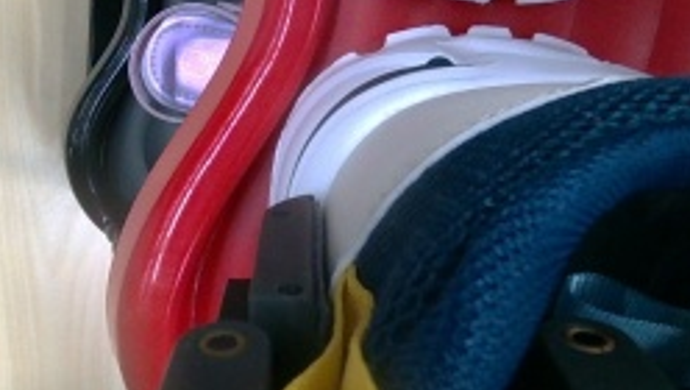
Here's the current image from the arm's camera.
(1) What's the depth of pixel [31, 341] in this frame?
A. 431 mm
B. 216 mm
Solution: A
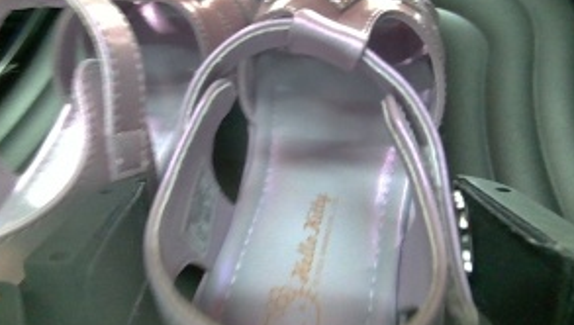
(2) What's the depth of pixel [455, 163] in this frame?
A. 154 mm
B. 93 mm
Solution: A
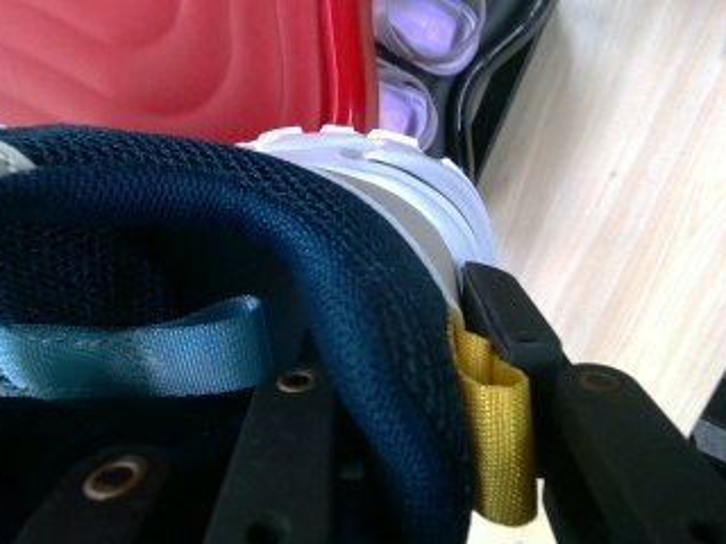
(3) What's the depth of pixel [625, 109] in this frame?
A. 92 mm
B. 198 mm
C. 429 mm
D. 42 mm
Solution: C
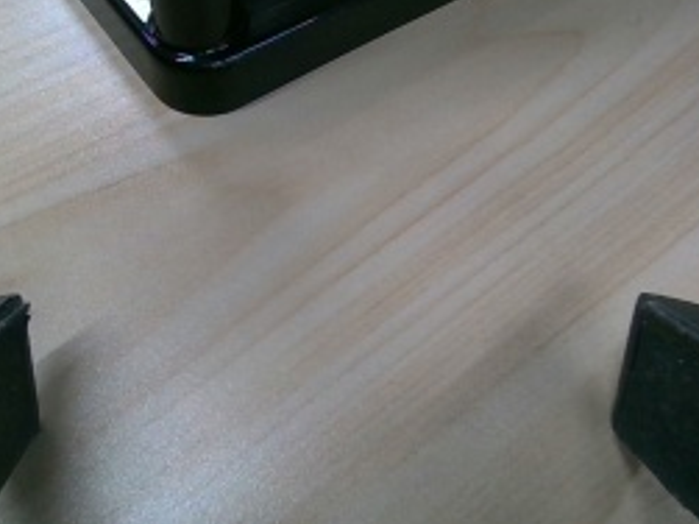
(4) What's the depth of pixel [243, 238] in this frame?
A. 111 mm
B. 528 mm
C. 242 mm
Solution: A
